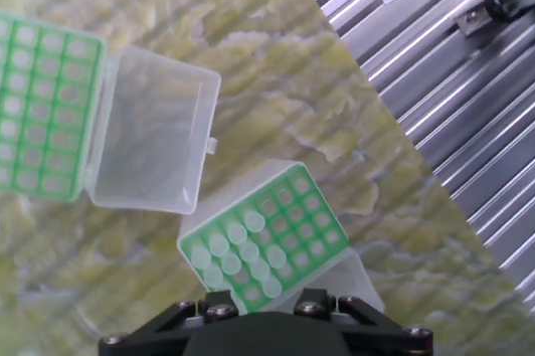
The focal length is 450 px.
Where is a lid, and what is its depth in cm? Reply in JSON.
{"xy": [152, 141], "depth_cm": 48.1}
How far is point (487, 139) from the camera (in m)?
0.569
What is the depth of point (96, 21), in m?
0.459
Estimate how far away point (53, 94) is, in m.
0.333
